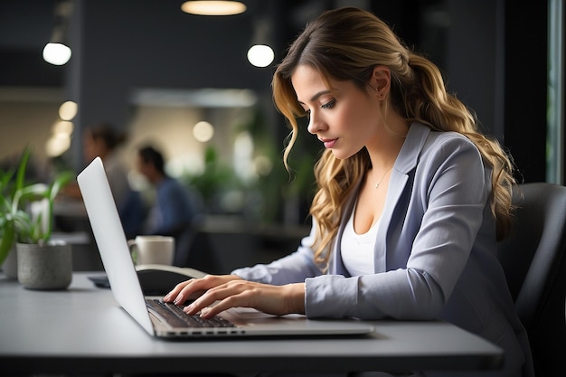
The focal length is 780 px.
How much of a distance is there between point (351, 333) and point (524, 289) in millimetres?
663

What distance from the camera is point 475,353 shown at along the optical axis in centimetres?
112

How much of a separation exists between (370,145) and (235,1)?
90.2 inches

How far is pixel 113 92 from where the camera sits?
10.9 metres

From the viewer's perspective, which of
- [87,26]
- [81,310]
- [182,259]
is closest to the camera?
[81,310]

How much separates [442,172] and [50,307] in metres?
0.88

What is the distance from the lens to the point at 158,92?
12320 millimetres

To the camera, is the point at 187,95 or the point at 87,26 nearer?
the point at 87,26

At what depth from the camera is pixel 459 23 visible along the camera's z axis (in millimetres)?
3258

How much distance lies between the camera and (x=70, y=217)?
6.88 m

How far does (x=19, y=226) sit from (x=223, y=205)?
975 cm

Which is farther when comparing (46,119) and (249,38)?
(46,119)

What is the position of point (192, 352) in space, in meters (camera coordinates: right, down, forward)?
(-0.13, 0.23, 1.11)

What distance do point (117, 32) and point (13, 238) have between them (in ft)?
30.2

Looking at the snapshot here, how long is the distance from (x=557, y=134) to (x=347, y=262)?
192cm

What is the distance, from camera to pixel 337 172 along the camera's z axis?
7.10 ft

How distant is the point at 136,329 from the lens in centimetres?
132

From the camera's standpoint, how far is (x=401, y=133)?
197 centimetres

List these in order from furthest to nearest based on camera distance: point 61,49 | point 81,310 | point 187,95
point 187,95, point 61,49, point 81,310

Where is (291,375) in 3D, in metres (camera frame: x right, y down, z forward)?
(0.02, 0.40, 1.68)

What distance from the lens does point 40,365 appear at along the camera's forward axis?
42.9 inches

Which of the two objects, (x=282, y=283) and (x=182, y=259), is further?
(x=182, y=259)

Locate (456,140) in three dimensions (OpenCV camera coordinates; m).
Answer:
(0.39, -0.11, 1.75)
